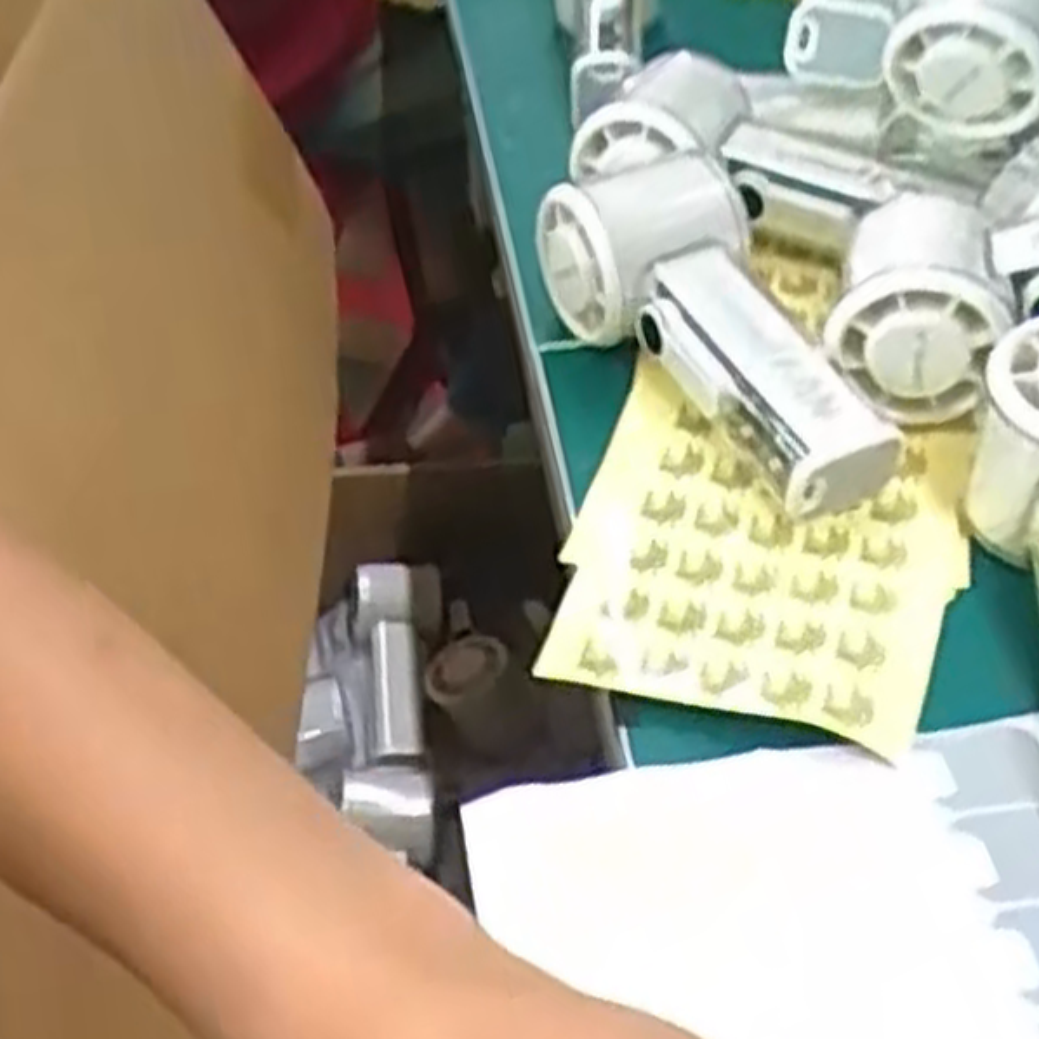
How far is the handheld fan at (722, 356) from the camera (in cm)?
44.7
